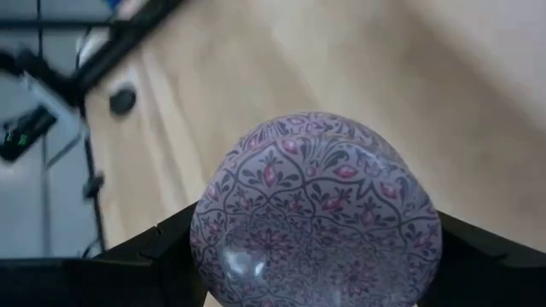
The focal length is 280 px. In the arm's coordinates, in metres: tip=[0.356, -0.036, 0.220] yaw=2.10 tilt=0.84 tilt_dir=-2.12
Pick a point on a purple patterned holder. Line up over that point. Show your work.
Purple patterned holder: at (316, 235)
Going straight down, the gripper lands at: (302, 202)
Gap right in the image ≈ 0.017 m
Gap up in the image ≈ -0.016 m
Image right, in the arm's axes = (cos(yaw), sin(yaw)) = (cos(2.10), sin(2.10)) = (-0.505, 0.863)
Image up, in the arm's axes = (-sin(yaw), cos(yaw)) = (-0.863, -0.505)
Move = gap right * image right + gap up * image up = 0.017 * (-0.505, 0.863) + (-0.016) * (-0.863, -0.505) = (0.005, 0.023) m
Goal = tip + move = (0.356, -0.036) + (0.005, 0.023) = (0.361, -0.013) m
Length of the move = sqrt(0.005^2 + 0.023^2) = 0.024 m
Lined up before the move (within 0.02 m)? 0.024 >= 0.02, so no
